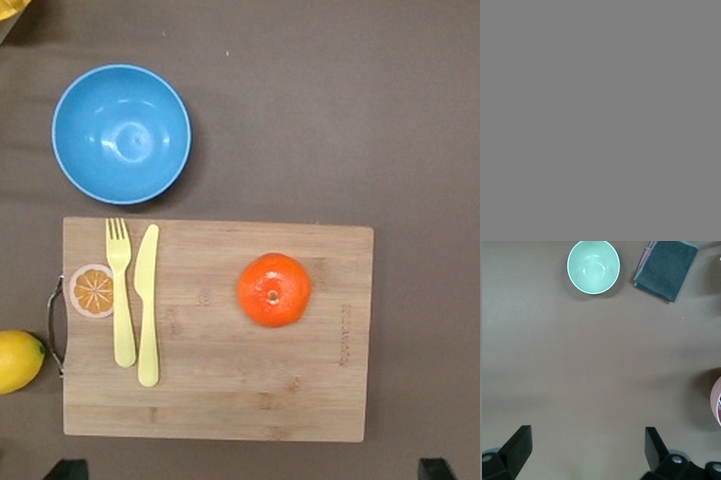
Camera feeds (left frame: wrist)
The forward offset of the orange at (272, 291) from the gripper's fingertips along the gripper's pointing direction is 38.4 cm.
